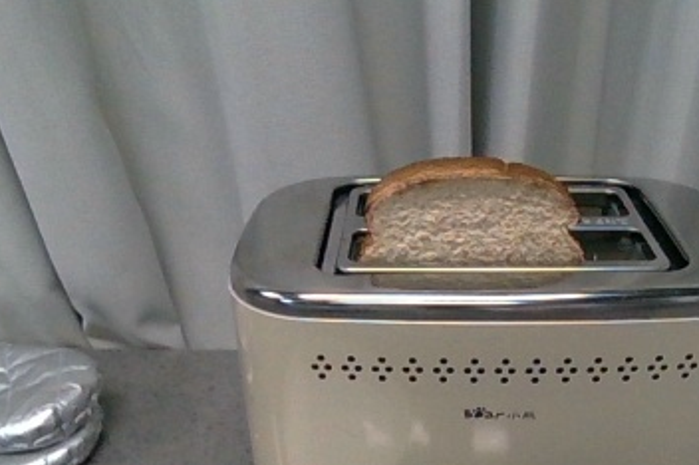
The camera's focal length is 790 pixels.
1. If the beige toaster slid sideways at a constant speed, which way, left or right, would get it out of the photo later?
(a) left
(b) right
(a) left
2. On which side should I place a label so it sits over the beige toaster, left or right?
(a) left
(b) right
(b) right
